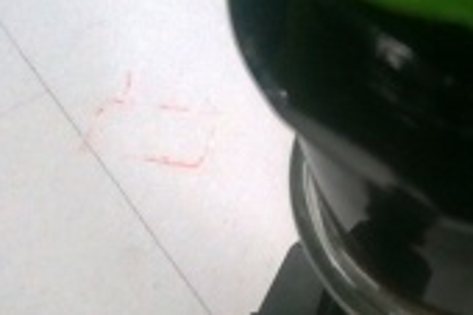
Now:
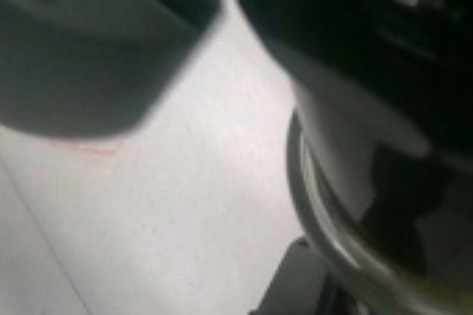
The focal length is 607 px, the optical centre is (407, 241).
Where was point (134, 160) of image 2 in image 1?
[214, 170]
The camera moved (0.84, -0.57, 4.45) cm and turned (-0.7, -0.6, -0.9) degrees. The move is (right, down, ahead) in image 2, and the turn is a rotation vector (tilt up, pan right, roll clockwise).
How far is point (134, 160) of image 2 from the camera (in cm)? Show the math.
Match in image 1: (214, 170)
Lens distortion: small
With the camera's turn undone = (214, 170) rotated by (0.7, 0.6, 0.9) degrees = (222, 160)
Disparity in x = 222 - 134 = 88 px
Pixels from centre = 222 - 407 = -185 px
Depth = (focal length × move right - pixels from centre × move ahead) / disparity = (607 × 0.84 - (-185) × 4.45) / 88 = (509.88 - (-823.25)) / 88 = 1333.13 / 88 = 15.1 cm
